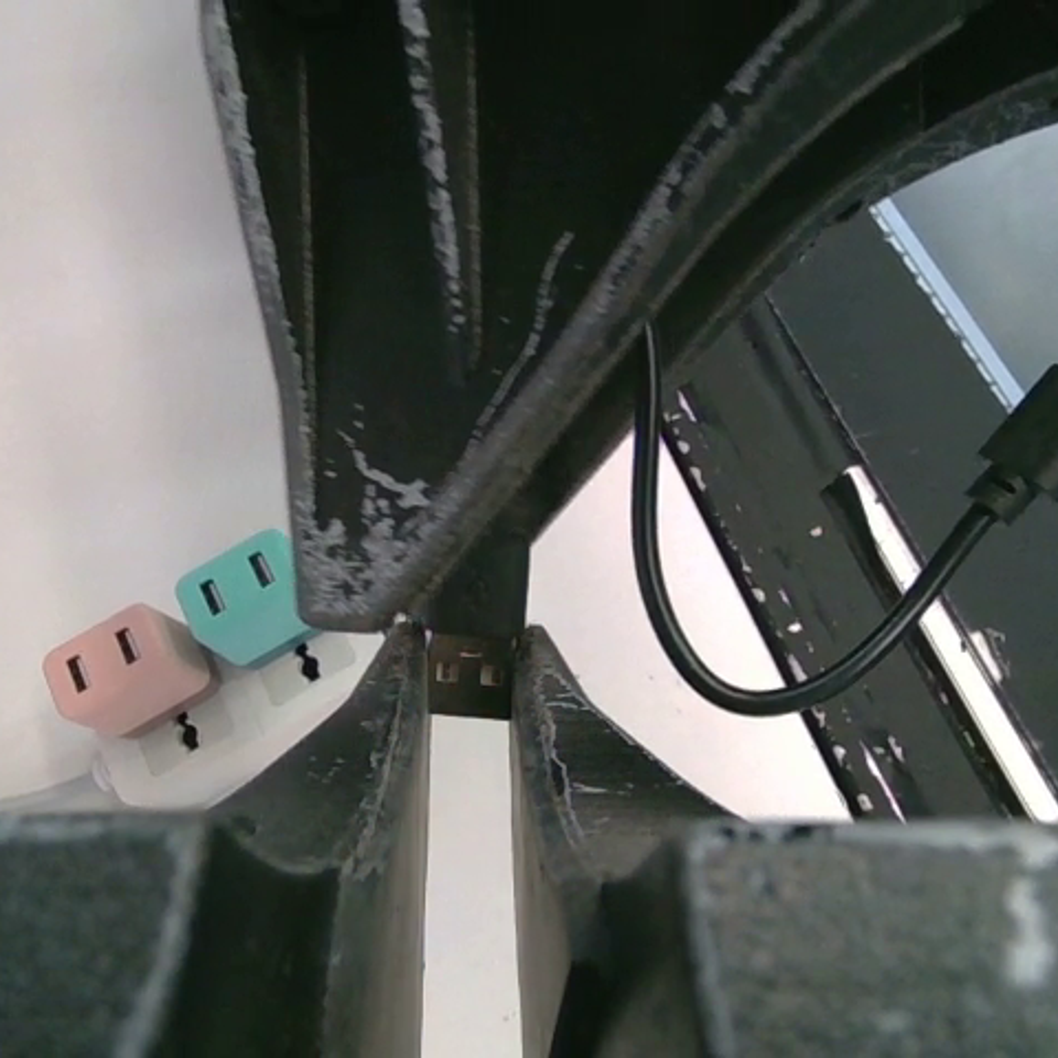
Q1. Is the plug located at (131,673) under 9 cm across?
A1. yes

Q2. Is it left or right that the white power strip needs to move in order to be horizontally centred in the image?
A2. right

